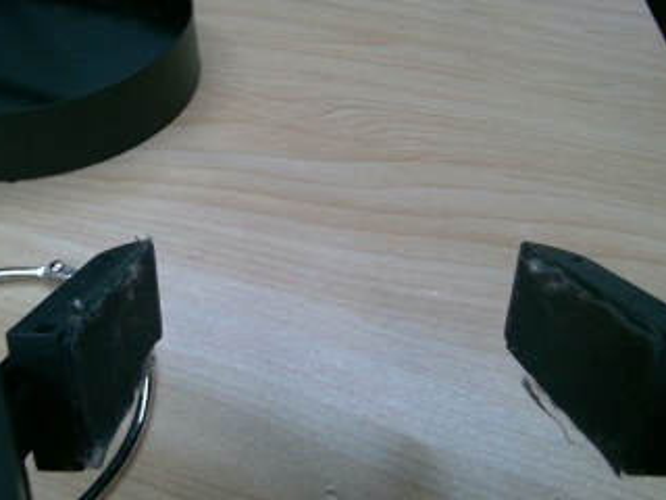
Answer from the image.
the point at (502, 171) depth from viewpoint: 7.8 inches
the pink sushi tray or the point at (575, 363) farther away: can't see any pink sushi tray
real distance the tray seen at (63, 134) to the point at (577, 348): 6.8 inches
camera range to the point at (44, 276): 5.6 inches
